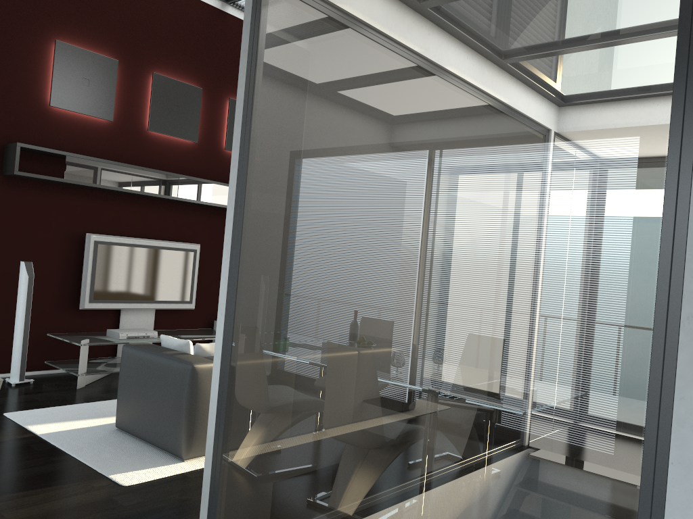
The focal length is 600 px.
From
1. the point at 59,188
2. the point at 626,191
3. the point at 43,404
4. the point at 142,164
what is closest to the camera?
the point at 626,191

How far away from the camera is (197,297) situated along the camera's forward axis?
763cm

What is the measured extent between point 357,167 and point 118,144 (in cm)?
532

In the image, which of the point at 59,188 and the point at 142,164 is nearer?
the point at 59,188

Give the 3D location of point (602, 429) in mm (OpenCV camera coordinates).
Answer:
(668, 444, 1565)

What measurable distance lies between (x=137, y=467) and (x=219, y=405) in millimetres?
1594

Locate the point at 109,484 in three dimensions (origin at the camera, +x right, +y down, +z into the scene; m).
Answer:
(-1.38, 1.32, 3.51)

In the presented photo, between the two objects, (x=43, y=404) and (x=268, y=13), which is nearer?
(x=268, y=13)

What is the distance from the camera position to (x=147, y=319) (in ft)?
23.1

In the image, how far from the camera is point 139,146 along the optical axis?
272 inches

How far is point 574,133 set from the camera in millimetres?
1661

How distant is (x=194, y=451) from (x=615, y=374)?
10.3 ft

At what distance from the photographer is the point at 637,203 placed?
1544mm

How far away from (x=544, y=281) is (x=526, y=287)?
55 mm

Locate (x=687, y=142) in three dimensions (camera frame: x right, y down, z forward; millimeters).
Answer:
(836, -287, 1473)

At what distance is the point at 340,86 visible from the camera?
2246 mm

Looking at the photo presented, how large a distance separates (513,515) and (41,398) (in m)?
4.78

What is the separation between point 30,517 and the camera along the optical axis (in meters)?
3.02

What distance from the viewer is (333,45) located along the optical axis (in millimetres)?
2281

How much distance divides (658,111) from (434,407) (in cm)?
106

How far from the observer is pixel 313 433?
7.31 feet

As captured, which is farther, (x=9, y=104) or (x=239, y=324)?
(x=9, y=104)

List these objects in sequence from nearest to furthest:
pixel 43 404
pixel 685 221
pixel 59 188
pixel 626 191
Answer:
pixel 685 221, pixel 626 191, pixel 43 404, pixel 59 188
